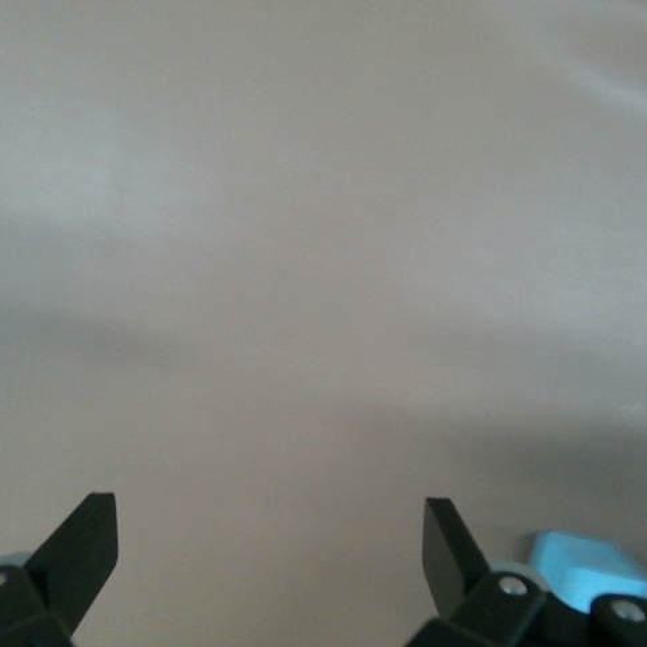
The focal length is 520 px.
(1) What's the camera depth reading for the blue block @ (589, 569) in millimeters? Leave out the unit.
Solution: 403
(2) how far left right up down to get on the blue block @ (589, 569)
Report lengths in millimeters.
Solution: right by 233; down by 145
